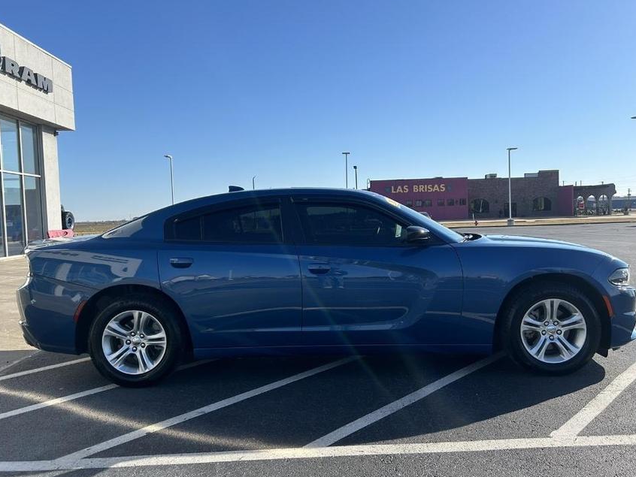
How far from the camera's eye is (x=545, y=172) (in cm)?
5409

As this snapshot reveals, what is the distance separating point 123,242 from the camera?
426cm

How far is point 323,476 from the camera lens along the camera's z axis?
2.74 m

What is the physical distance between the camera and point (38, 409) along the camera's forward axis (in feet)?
12.7

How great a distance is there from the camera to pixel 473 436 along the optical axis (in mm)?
3142

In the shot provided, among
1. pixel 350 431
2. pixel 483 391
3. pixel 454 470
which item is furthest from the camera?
pixel 483 391

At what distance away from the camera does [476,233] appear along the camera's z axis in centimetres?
500

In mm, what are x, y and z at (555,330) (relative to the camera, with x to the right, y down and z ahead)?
(2014, 785, 4092)

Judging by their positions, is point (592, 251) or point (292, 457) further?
point (592, 251)

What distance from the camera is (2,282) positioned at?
1064 cm

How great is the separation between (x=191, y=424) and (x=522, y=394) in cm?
251

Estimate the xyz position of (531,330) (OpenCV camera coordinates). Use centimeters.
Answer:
(182, 79, 410)

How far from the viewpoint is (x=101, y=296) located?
13.9 ft

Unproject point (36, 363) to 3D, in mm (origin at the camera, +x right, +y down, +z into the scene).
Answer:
(-2914, 1293, 5124)

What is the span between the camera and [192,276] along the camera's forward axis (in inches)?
161

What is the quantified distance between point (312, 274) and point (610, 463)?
2.34 meters

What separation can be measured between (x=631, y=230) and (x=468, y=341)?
2734 centimetres

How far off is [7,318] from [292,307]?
17.3 feet

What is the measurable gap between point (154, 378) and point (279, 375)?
3.51ft

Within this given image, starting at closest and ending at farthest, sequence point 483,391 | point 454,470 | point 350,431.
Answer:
point 454,470, point 350,431, point 483,391

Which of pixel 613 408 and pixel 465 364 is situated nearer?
pixel 613 408

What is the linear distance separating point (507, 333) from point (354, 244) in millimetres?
1475

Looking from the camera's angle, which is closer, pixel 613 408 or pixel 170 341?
pixel 613 408
